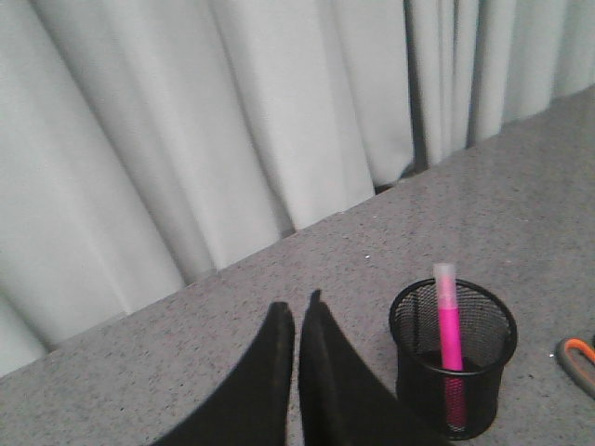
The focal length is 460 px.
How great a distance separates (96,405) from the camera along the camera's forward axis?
431mm

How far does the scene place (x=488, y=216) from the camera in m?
0.567

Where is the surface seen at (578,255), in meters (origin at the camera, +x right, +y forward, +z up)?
(0.301, 0.497, -0.055)

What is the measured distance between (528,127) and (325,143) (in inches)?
14.66

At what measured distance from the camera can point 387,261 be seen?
0.529 m

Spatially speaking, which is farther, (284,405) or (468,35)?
(468,35)

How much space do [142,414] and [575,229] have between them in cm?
49.6

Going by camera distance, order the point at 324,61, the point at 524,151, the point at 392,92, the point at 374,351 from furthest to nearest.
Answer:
the point at 524,151, the point at 392,92, the point at 324,61, the point at 374,351

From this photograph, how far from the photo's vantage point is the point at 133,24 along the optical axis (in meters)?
0.385

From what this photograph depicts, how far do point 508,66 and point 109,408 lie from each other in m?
0.664

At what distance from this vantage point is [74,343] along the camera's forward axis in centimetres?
49.5

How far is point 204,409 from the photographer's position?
68 millimetres

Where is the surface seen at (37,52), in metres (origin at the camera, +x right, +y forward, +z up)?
(-0.198, 0.353, 0.116)

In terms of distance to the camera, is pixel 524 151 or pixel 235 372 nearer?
pixel 235 372

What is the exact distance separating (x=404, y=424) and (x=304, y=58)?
44.4 centimetres

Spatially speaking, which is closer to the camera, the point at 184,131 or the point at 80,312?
the point at 184,131

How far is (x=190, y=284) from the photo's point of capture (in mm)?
544

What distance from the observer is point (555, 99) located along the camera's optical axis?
2.534 ft

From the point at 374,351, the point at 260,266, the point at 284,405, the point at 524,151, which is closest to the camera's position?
the point at 284,405

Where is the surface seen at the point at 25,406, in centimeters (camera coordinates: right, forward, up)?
(-25.9, 44.0, -19.2)

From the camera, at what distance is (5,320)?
0.453m

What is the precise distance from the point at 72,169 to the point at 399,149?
441mm

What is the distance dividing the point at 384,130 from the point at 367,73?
9.2cm
